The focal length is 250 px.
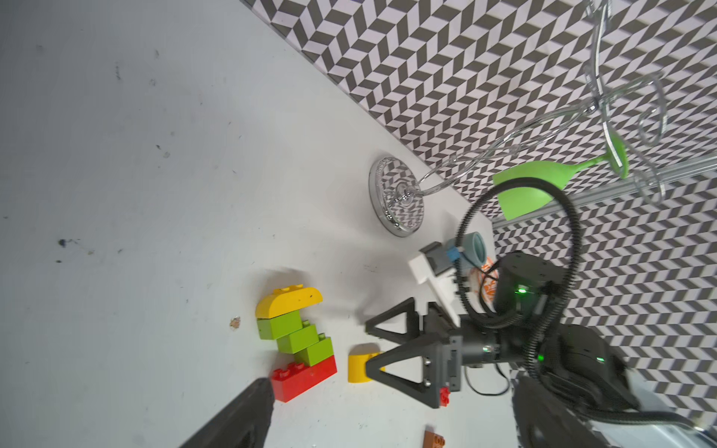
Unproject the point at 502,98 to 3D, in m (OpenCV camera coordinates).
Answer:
(0.246, -0.261, 0.497)

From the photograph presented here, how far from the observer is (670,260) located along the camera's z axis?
624mm

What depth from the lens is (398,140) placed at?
59.6cm

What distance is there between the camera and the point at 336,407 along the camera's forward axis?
324 mm

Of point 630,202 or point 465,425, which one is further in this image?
point 630,202

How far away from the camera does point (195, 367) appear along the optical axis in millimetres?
227

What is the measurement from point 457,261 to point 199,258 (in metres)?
0.28

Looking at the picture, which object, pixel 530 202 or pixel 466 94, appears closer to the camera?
pixel 530 202

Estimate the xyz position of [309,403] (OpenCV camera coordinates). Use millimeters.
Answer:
(-83, 184, 298)

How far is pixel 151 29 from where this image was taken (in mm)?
263

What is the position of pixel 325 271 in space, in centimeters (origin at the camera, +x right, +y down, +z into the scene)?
(-7.4, 4.5, 35.7)

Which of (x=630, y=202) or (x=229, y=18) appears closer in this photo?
(x=229, y=18)

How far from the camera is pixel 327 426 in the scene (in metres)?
0.31

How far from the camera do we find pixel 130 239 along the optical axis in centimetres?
21.4

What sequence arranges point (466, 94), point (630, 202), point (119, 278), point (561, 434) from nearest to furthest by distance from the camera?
point (561, 434)
point (119, 278)
point (466, 94)
point (630, 202)

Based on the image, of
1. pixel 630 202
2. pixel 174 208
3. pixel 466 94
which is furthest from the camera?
pixel 630 202

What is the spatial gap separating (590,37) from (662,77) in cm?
17.7

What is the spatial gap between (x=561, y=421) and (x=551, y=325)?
25.1 centimetres

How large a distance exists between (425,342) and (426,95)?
43.8 centimetres

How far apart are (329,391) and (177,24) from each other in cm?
44.5

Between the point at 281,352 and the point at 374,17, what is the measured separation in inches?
18.11

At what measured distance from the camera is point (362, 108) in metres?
0.52

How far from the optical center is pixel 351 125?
0.48 metres
